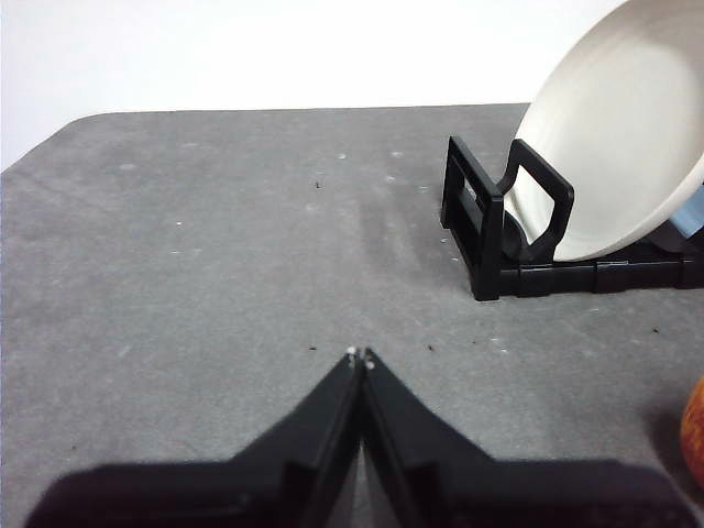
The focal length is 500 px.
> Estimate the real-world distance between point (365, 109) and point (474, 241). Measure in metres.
0.444 metres
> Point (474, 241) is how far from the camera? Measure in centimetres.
36.7 centimetres
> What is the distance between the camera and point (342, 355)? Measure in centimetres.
30.1 centimetres
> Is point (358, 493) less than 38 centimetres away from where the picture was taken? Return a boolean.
true
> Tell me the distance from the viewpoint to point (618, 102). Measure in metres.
0.374 metres
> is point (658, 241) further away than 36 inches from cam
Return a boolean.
false
